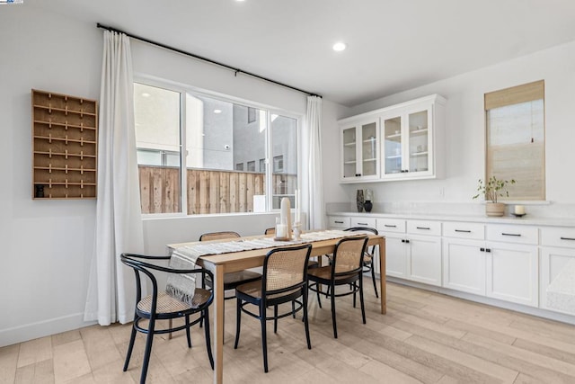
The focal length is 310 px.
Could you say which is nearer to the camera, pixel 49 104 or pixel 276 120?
pixel 49 104

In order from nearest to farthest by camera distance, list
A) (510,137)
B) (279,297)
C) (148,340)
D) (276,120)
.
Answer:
(148,340), (279,297), (510,137), (276,120)

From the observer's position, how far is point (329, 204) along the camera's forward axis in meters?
4.96

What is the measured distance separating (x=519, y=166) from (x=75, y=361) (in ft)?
15.2

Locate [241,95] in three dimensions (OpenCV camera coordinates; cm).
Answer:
(-58, -120, 387)

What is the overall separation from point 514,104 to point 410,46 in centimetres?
148

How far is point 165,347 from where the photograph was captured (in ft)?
7.98

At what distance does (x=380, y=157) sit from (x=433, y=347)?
2.71 meters

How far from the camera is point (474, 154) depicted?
3.85 metres

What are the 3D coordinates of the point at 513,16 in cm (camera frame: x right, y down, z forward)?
(197, -153, 271)

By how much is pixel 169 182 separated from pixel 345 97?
9.73 ft

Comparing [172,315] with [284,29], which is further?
[284,29]

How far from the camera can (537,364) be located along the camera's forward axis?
217cm

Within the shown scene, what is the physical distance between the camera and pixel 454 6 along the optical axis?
2562 mm

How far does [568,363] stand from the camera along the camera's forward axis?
2.18 m

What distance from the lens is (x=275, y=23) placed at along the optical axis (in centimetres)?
281

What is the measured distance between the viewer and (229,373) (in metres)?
2.08

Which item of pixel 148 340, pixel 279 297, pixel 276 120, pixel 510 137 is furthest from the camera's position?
pixel 276 120

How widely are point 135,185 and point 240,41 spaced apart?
175 centimetres

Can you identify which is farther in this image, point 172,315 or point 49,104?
point 49,104

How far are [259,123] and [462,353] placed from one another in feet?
11.0

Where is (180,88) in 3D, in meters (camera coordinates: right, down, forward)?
(-1.19, -1.15, 3.45)

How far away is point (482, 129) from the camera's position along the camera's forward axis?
12.4 feet
